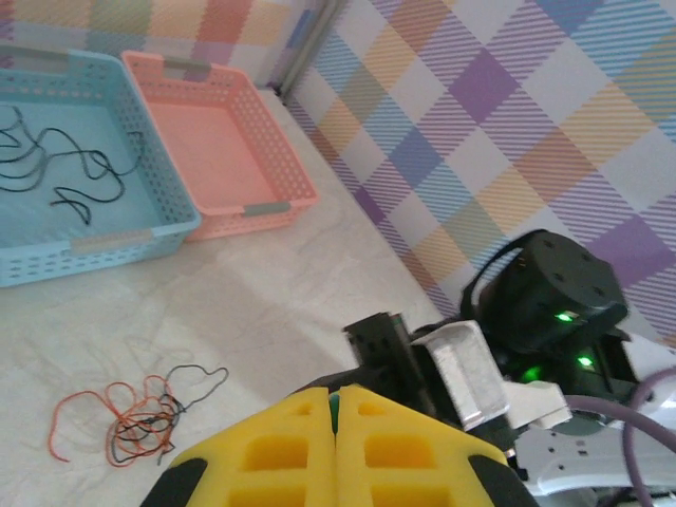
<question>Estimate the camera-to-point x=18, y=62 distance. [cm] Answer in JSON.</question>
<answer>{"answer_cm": 50.2}</answer>
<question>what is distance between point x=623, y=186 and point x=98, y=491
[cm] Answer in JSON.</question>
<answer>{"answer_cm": 75.3}</answer>
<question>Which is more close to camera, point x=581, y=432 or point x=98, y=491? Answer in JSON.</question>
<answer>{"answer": "point x=581, y=432"}</answer>
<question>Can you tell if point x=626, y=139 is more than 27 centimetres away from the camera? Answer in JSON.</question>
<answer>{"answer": true}</answer>
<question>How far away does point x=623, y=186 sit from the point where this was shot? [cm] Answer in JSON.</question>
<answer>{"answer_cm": 60.6}</answer>
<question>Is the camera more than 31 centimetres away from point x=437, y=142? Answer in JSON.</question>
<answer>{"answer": true}</answer>
